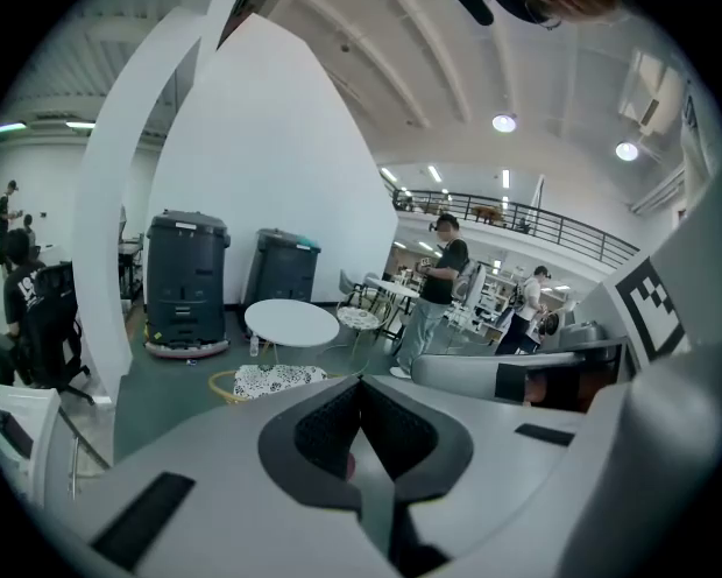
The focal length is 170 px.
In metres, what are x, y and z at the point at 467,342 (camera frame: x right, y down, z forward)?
(2.211, 1.106, 3.256)

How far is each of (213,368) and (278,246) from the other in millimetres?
1111

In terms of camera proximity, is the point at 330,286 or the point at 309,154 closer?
the point at 309,154

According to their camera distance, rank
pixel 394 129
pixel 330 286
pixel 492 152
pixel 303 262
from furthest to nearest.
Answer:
pixel 394 129
pixel 492 152
pixel 330 286
pixel 303 262

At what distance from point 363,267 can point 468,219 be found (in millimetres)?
3567

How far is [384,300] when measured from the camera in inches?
103.29

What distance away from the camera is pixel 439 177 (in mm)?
5525

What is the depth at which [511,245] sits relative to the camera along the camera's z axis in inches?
142.53

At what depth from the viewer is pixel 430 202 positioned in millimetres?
5208

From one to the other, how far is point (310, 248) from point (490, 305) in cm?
452.5

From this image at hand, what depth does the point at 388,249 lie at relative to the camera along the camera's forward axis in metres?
3.809

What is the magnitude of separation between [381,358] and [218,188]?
2.565 meters

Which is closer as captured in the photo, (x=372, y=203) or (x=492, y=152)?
(x=372, y=203)

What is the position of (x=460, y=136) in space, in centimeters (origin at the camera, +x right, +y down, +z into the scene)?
(310.1, -471.2, 398.4)

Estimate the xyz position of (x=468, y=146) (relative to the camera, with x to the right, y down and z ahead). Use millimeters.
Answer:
(3312, -4368, 3987)

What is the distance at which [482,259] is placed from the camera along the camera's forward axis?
4.663 meters

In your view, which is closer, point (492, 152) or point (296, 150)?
point (296, 150)

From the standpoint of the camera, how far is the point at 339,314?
5.321ft

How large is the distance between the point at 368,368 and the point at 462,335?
2944 millimetres

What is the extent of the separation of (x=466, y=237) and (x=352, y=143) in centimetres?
382.0

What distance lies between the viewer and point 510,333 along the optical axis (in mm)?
2348

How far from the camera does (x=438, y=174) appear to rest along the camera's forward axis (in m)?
5.476

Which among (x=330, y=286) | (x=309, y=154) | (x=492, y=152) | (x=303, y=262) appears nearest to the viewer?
(x=303, y=262)
